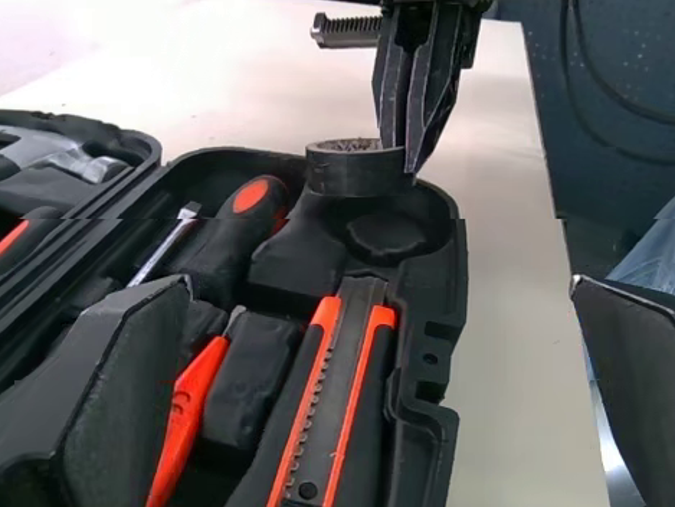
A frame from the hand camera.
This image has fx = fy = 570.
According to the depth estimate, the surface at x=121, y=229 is 9.3in from the camera.
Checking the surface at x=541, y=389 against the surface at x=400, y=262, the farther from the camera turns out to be the surface at x=400, y=262.
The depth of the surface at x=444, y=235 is 9.8in.
